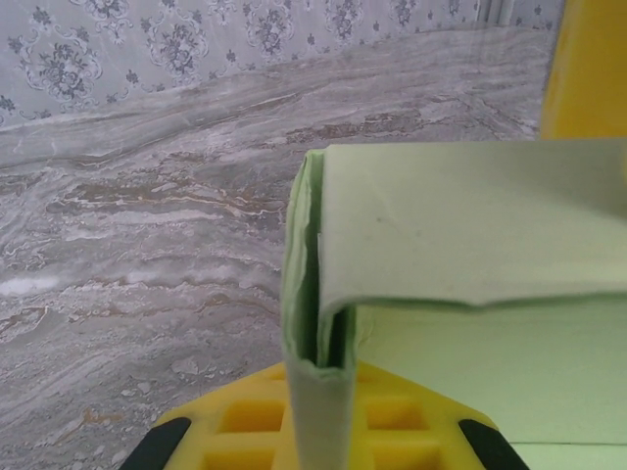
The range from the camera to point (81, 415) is 133mm.
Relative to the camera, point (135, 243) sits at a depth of 208mm.
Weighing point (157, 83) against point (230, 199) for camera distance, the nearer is point (230, 199).
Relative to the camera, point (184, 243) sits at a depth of 206mm.
